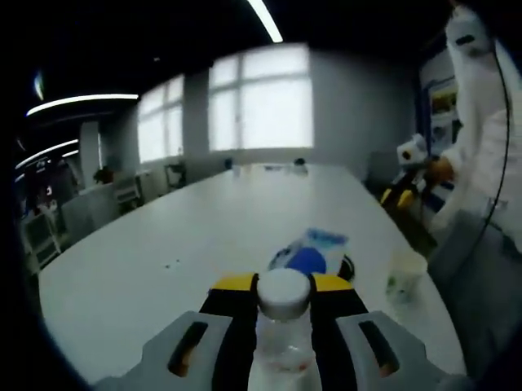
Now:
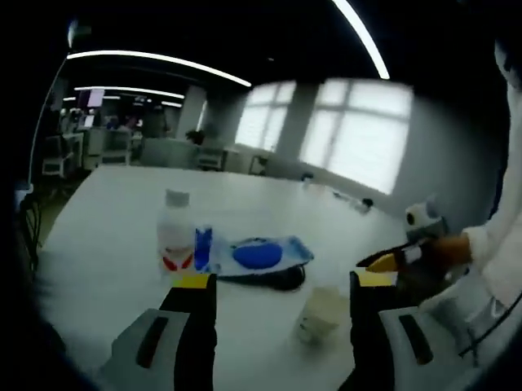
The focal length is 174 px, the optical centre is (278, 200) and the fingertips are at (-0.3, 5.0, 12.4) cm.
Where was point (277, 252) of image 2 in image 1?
[315, 254]
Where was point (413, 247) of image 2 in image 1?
[419, 179]
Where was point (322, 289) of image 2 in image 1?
[396, 250]
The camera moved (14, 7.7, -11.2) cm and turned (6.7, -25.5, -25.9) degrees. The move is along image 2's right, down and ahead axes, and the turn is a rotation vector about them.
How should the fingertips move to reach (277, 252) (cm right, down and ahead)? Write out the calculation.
In image 1: (315, 254)
Lens distortion: small
Corrected for the turn = (315, 254) rotated by (-6.7, 25.5, 25.9) degrees = (370, 323)
Shift in x = 370 − 277 = 93 px
Pixels from centre = 370 − 278 = 92 px
Depth = (focal length × move right − pixels from centre × move ahead) ÷ shift = (174 × 14 − 92 × (-11.2)) ÷ 93 = (2436 − (-1030.4)) ÷ 93 = 3466.4 ÷ 93 = 37.3 cm
Right of the camera ≈ -0.1 cm
Down from the camera ≈ 11.6 cm
From the fingertips = (right, down, depth) − fingertips = (-0.1, 11.6, 37.3) − (-0.3, 5.0, 12.4) = (0.2, 6.6, 24.9) cm
Would closing now pinch that exact spot? no
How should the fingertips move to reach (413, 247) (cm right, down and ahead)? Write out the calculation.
In image 1: (419, 179)
Lens distortion: too large to triangulate
Depth by eye ≈ 21.9 cm
Right of the camera ≈ 22.9 cm
Down from the camera ≈ 7.9 cm
From the fingertips = (right, down, depth) − fingertips = (22.9, 7.9, 21.9) − (-0.3, 5.0, 12.4) = (23.2, 2.9, 9.5) cm
Would closing now pinch that exact spot? no
